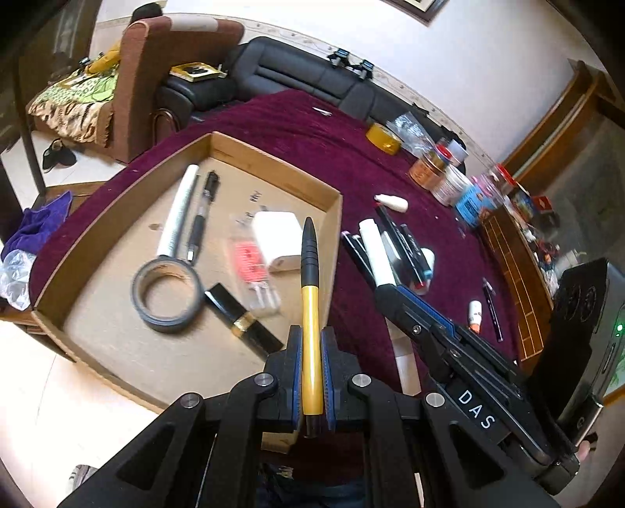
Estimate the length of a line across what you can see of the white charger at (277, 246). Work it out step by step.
True span ≈ 6.2 cm
Endpoints: (275, 211), (280, 271)
Span in pixels = sqrt((280 - 275)^2 + (271 - 211)^2) = 60 px
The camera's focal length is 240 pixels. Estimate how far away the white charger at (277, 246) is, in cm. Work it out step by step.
Distance = focal length * true span / span in pixels = 240 * 6.2 / 60 = 24.8 cm
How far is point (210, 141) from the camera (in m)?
0.276
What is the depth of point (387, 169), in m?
0.546
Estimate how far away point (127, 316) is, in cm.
14.6
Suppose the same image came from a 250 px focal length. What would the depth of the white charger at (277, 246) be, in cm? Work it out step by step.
Distance = focal length * true span / span in pixels = 250 * 6.2 / 60 = 25.8 cm
